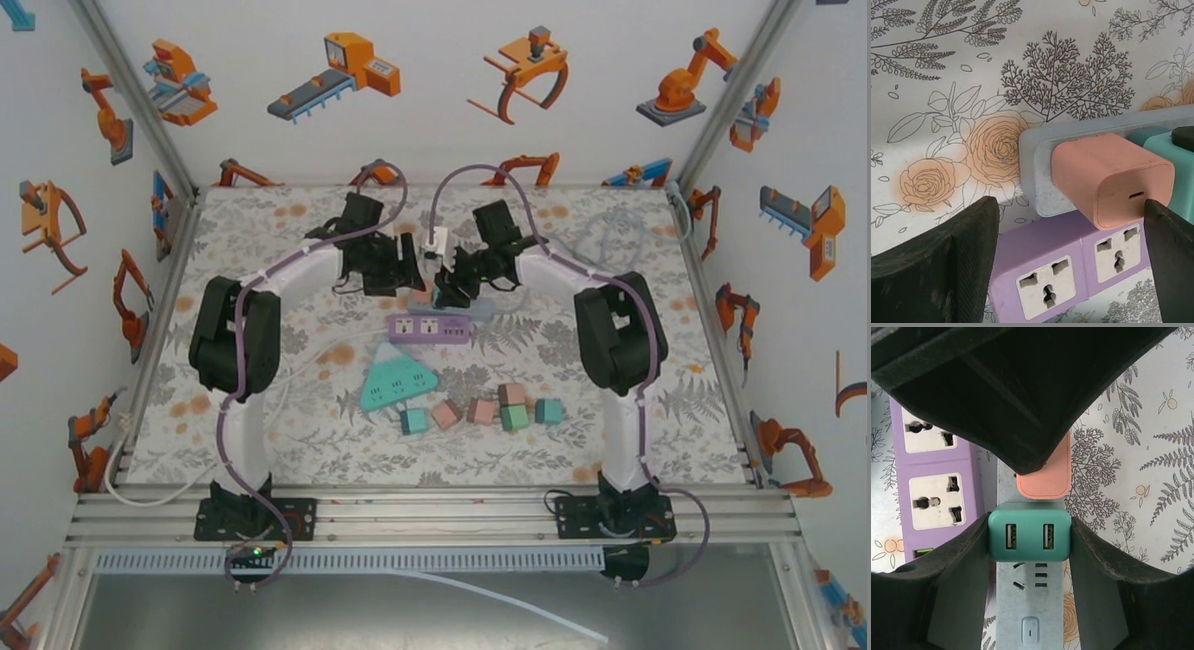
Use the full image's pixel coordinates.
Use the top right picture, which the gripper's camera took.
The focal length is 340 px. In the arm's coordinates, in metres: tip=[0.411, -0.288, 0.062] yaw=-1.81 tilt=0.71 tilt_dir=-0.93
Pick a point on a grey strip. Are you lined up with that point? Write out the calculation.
Grey strip: pixel (1044, 174)
Where the gripper would land if lowered straight down: (1069, 204)
Offset right in the picture ≈ 0.001 m
Offset up in the picture ≈ 0.005 m
Picture right, in the arm's axes = (cos(yaw), sin(yaw)) = (cos(-1.81), sin(-1.81)) = (-0.237, -0.972)
Picture up, in the arm's axes = (-sin(yaw), cos(yaw)) = (0.972, -0.237)
Move = offset right × picture right + offset up × picture up = 0.001 × (-0.237, -0.972) + 0.005 × (0.972, -0.237) = (0.005, -0.002) m
Target = tip + move = (0.411, -0.288) + (0.005, -0.002) = (0.416, -0.290) m
Distance to move = √(0.005² + (-0.002)²) = 0.005 m
Lined up (within 0.02 m)? 0.005 < 0.02, so yes
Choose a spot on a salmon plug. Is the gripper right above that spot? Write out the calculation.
Salmon plug: pixel (1112, 180)
Where the gripper would land if lowered straight down: (1069, 204)
Offset right in the picture ≈ 0.012 m
Offset up in the picture ≈ 0.015 m
Picture right, in the arm's axes = (cos(yaw), sin(yaw)) = (cos(-1.81), sin(-1.81)) = (-0.237, -0.972)
Picture up, in the arm's axes = (-sin(yaw), cos(yaw)) = (0.972, -0.237)
Move = offset right × picture right + offset up × picture up = 0.012 × (-0.237, -0.972) + 0.015 × (0.972, -0.237) = (0.012, -0.015) m
Target = tip + move = (0.411, -0.288) + (0.012, -0.015) = (0.423, -0.303) m
Distance to move = √(0.012² + (-0.015)²) = 0.019 m
Lined up (within 0.02 m)? 0.019 < 0.02, so yes
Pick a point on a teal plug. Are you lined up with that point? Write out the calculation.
Teal plug: pixel (1186, 183)
Where the gripper would land if lowered straight down: (1069, 204)
Offset right in the picture ≈ 0.052 m
Offset up in the picture ≈ 0.006 m
Picture right, in the arm's axes = (cos(yaw), sin(yaw)) = (cos(-1.81), sin(-1.81)) = (-0.237, -0.972)
Picture up, in the arm's axes = (-sin(yaw), cos(yaw)) = (0.972, -0.237)
Move = offset right × picture right + offset up × picture up = 0.052 × (-0.237, -0.972) + 0.006 × (0.972, -0.237) = (-0.006, -0.052) m
Target = tip + move = (0.411, -0.288) + (-0.006, -0.052) = (0.405, -0.340) m
Distance to move = √((-0.006)² + (-0.052)²) = 0.052 m
Lined up (within 0.02 m)? 0.052 ≥ 0.02, so no
